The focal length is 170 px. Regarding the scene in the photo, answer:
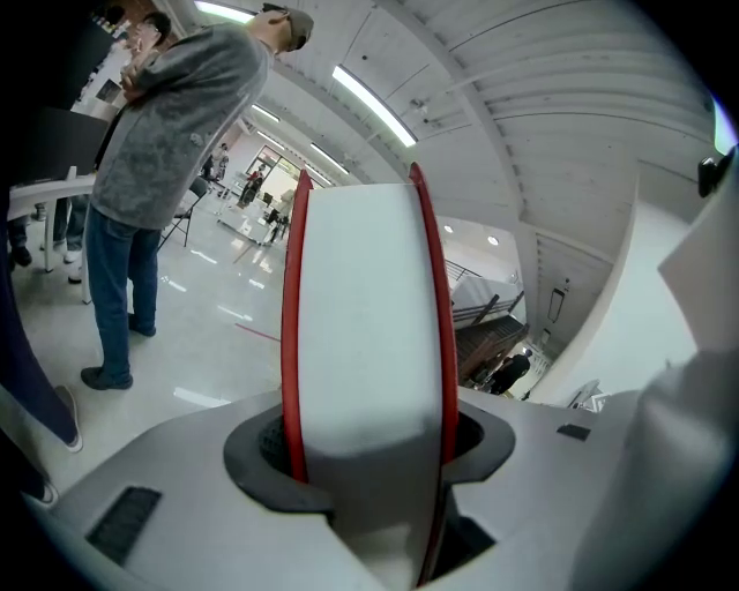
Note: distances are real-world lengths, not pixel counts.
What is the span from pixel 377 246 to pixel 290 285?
4.2 centimetres

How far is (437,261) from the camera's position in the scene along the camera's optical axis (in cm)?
7.4

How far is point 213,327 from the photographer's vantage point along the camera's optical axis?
3.637 feet

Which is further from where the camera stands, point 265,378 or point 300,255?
point 265,378

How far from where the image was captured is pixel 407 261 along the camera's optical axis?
0.248 ft

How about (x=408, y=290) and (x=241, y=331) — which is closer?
(x=408, y=290)

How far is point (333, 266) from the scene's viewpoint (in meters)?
0.076

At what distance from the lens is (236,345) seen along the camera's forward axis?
1.158 meters

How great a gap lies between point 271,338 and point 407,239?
176.6cm

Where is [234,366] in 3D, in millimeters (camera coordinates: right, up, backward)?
(-940, -482, -1013)

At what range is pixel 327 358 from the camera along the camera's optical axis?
0.068m

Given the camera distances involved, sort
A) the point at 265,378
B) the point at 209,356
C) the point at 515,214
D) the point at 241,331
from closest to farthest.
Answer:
the point at 209,356 < the point at 265,378 < the point at 241,331 < the point at 515,214

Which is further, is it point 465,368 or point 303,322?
point 465,368

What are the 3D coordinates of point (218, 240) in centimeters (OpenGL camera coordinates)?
(-232.0, 89.3, -215.6)

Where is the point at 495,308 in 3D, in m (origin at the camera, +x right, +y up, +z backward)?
(4.027, -0.337, -4.842)

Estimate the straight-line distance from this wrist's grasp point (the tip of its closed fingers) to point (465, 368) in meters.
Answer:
4.200

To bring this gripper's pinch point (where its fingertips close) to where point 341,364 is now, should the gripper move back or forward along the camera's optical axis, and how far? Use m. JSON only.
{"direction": "back", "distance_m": 0.042}

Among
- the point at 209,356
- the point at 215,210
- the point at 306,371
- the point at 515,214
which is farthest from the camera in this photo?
the point at 215,210

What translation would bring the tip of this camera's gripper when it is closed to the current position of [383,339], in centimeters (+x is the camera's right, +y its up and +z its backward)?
(-0.2, 3.6, 4.0)

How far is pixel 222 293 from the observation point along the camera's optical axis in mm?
1462

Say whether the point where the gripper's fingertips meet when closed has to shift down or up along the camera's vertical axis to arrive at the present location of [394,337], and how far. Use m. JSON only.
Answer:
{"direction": "up", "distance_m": 0.037}

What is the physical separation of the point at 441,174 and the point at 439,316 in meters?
3.225

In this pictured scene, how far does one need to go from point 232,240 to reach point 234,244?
0.132 metres

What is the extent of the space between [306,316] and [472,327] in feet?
18.391

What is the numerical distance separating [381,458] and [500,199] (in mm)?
2897

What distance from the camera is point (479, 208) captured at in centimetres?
223.7

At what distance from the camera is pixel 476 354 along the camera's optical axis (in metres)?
3.335
